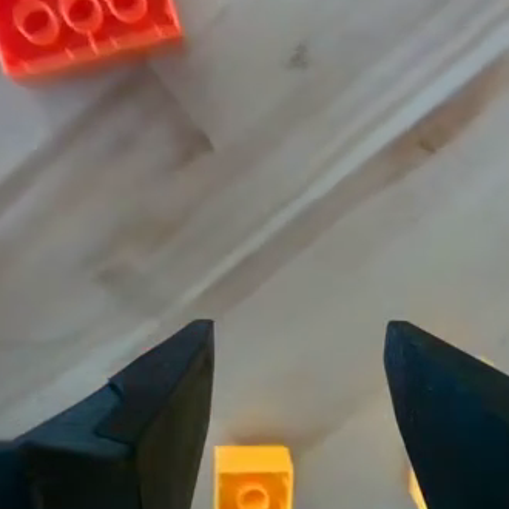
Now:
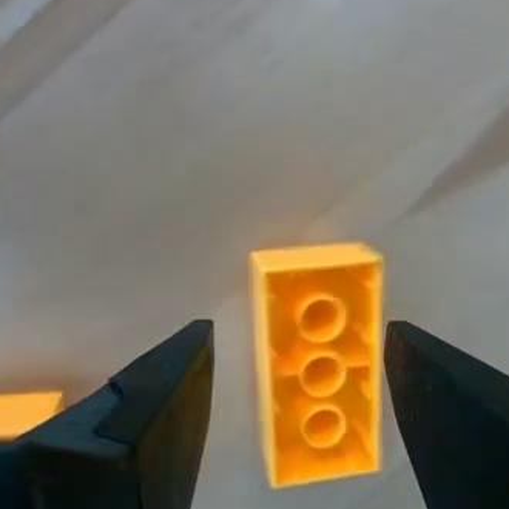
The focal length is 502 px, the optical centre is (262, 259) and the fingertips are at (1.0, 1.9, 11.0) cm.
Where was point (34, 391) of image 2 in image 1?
[268, 444]
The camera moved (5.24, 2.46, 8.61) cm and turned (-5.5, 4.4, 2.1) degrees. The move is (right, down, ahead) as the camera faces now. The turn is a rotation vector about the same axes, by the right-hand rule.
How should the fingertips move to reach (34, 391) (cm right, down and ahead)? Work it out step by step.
Same point in image 1: (268, 444)
Lens distortion: small
Without the rotation = (268, 444) rotated by (5.5, -4.4, -2.1) degrees = (236, 392)
Shift in x = 236 − 34 = 202 px
Pixels from centre = 236 − 262 = -26 px
Depth = (focal length × move right − pixels from centre × move ahead) / shift = (502 × 5.24 − (-26) × 8.61) / 202 = (2630.48 − (-223.86)) / 202 = 2854.34 / 202 = 14.1 cm
Right of the camera = (x − centre x) × depth / focal length = (34 − 262) × 14.1 / 502 = -6.4 cm
Down from the camera = (y − centre y) × depth / focal length = (391 − 259) × 14.1 / 502 = 3.7 cm
From the fingertips = (right, down, depth) − fingertips = (-6.4, 3.7, 14.1) − (1.0, 1.9, 11.0) = (-7.4, 1.8, 3.1) cm
Between the fingers? no
